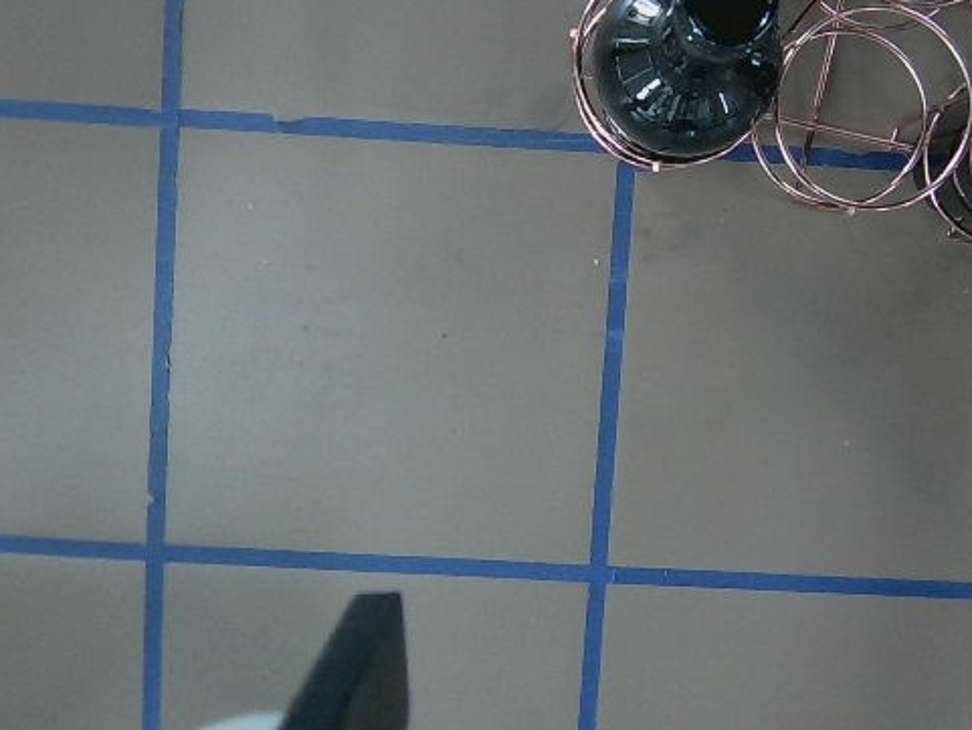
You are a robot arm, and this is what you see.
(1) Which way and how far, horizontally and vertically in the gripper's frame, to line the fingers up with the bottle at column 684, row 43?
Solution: Shift 7 millimetres right and 111 millimetres up.
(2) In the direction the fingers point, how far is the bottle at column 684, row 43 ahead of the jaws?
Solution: Looks like 118 millimetres.
